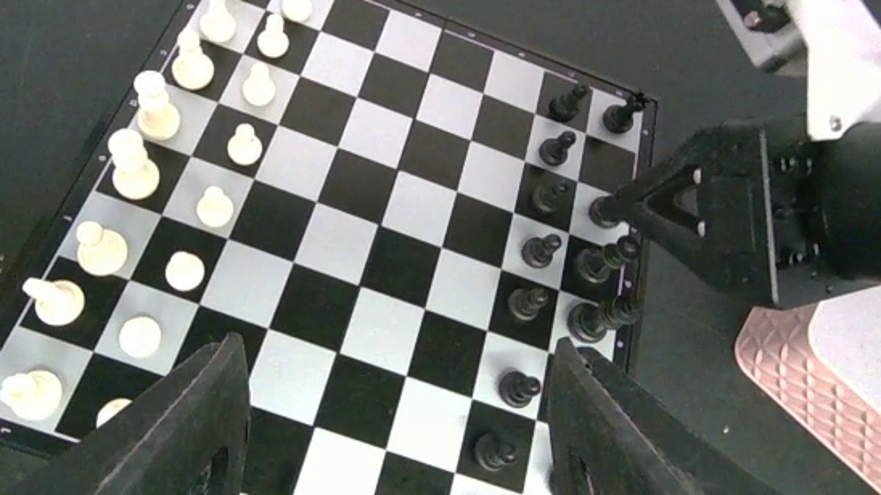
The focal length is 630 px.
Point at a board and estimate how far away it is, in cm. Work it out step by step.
Position in the image: (365, 265)
Endpoints: (248, 455), (410, 6)
Size in pixels = sqrt((410 - 248)^2 + (455 - 6)^2) = 477 px
Physical size: about 24.6 cm
Distance from the camera = focal length * physical size / size in pixels = 630 * 24.6 / 477 = 32.5 cm
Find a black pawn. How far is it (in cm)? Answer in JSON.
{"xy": [553, 150], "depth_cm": 33.6}
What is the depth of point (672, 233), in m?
0.268
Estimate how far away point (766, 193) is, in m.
0.209
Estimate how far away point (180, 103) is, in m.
0.307
